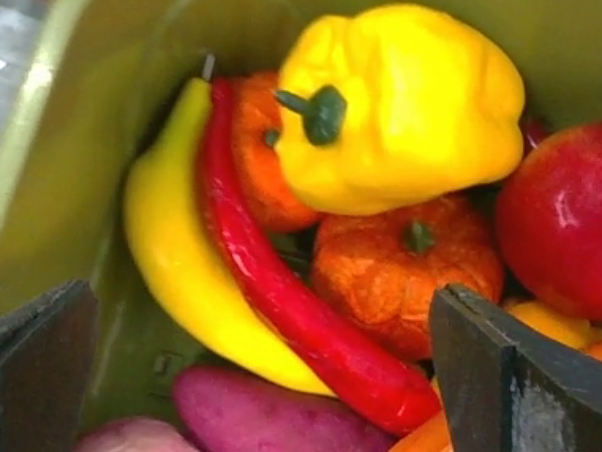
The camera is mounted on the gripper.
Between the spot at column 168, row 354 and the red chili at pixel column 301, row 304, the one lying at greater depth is the spot at column 168, row 354.
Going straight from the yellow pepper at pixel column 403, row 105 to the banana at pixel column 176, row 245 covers 10.6 centimetres.
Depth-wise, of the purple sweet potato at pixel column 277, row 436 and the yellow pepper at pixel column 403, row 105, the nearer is the yellow pepper.
